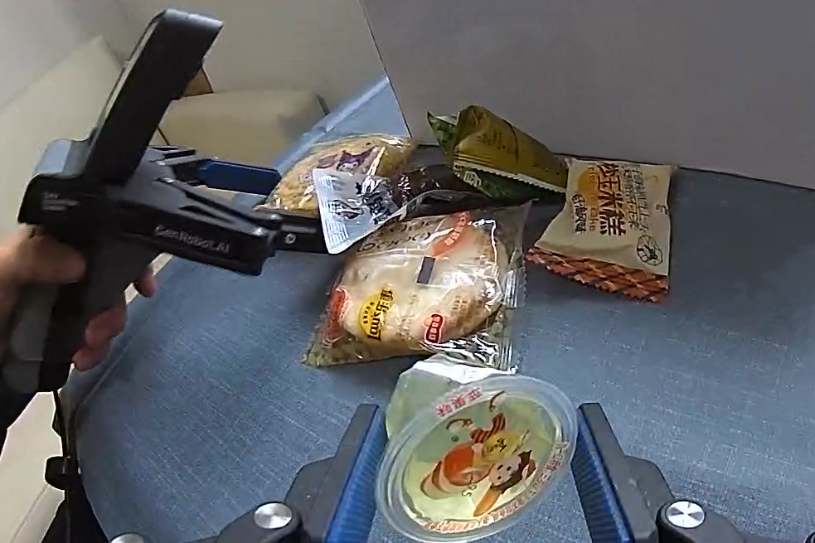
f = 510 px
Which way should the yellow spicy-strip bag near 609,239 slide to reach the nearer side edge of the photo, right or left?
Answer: Right
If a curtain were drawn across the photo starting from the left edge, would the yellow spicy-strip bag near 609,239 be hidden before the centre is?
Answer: No
